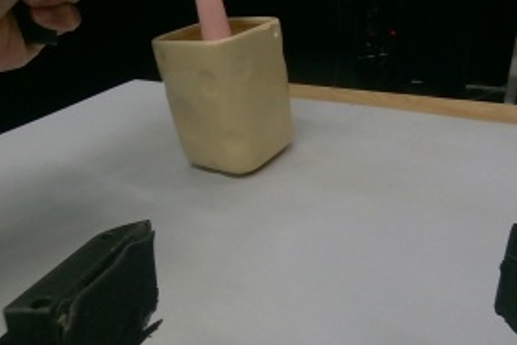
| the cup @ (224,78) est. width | 9.8 cm |
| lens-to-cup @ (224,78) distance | 28.9 cm |
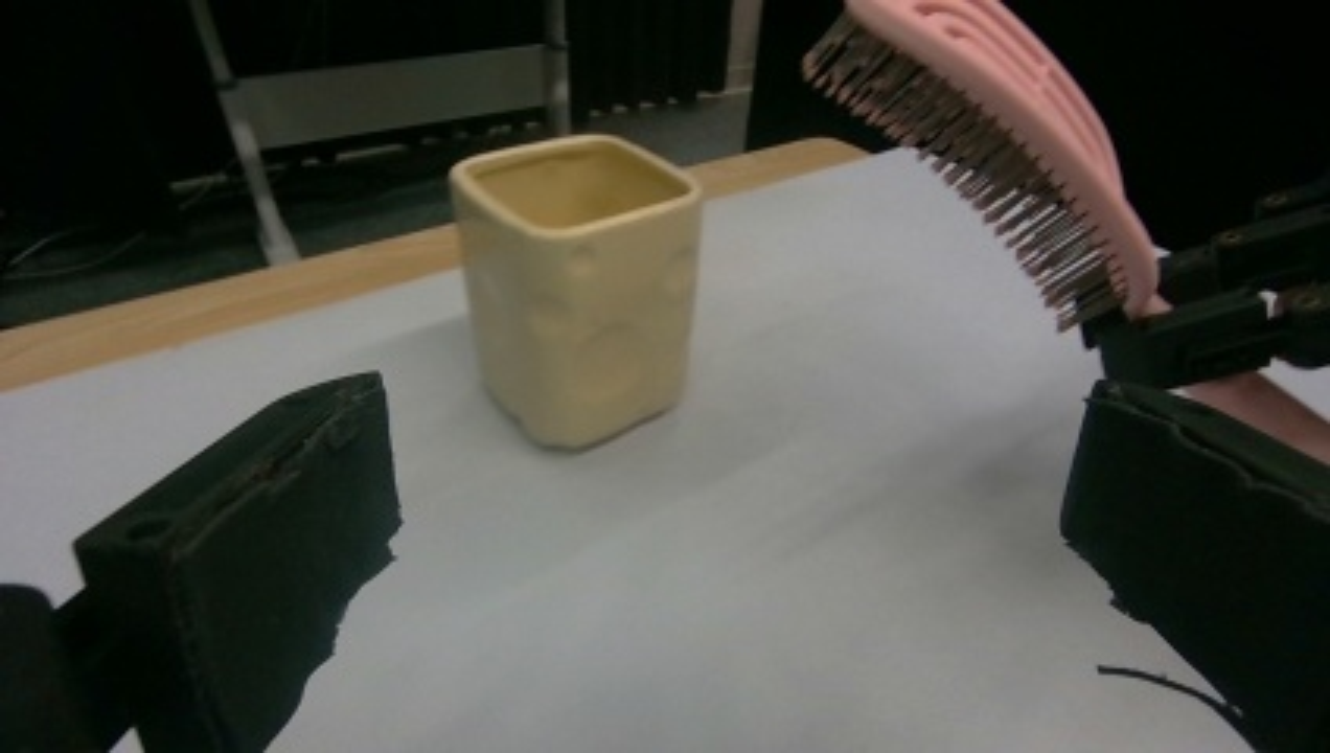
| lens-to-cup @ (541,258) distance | 23.9 cm |
